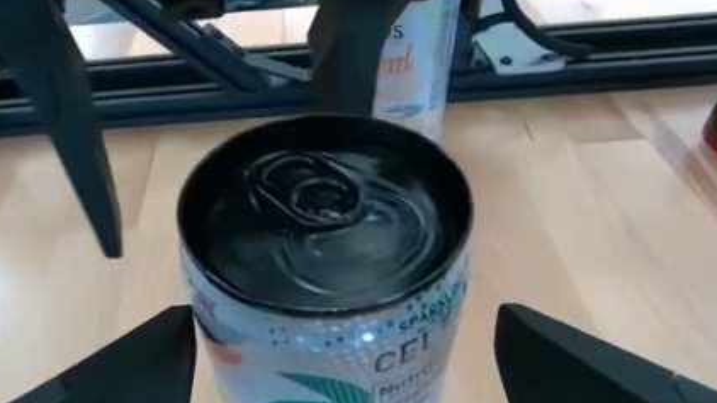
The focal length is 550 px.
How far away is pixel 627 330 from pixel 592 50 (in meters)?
0.232

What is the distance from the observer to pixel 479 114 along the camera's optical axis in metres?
0.413

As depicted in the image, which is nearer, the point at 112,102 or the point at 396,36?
the point at 396,36

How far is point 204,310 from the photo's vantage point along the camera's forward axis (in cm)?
9.7

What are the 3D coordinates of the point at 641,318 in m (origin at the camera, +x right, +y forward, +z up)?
(0.134, 0.279, -0.057)

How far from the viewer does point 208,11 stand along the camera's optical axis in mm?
191

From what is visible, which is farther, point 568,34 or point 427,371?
point 568,34

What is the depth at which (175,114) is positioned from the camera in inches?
15.78

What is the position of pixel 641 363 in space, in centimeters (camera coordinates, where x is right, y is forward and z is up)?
(4.0, 8.2, -2.3)

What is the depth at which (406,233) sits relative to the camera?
10.0cm

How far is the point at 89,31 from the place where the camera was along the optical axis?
507 mm

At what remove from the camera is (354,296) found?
0.295 feet

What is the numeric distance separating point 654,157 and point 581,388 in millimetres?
337

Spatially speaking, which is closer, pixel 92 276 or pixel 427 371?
pixel 427 371

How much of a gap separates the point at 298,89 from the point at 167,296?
0.187m

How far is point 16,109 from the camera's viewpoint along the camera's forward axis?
1.259 feet

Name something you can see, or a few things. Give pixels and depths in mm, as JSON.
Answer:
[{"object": "can", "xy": [321, 322], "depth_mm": 87}]
